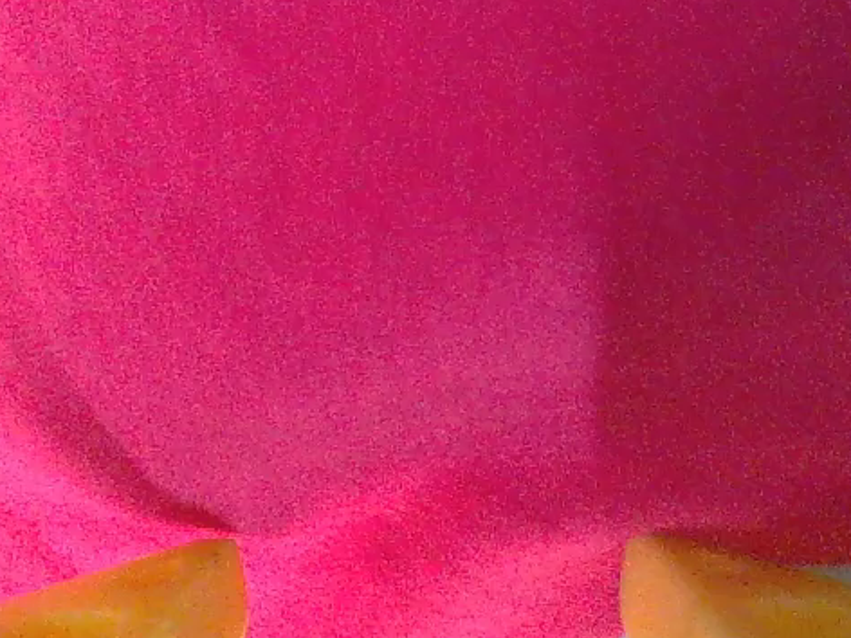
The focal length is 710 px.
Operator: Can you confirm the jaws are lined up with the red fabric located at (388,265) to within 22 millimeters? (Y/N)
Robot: N
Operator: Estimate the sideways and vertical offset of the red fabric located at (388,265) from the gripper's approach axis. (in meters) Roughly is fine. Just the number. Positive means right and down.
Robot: [-0.01, -0.04]
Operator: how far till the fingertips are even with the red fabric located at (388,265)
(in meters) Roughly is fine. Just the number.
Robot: 0.01
